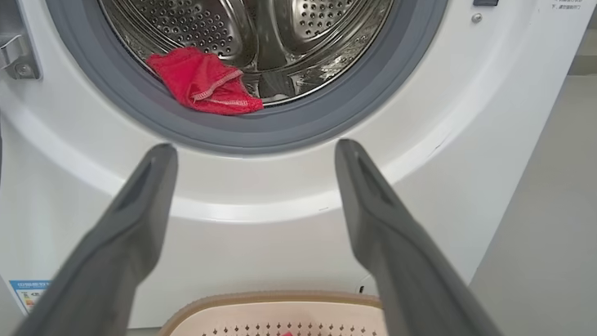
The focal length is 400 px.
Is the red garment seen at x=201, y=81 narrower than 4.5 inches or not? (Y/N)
Y
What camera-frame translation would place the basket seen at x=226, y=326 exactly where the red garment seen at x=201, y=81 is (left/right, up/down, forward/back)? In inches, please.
0.9 inches to the left, 12.5 inches up and 2.4 inches back
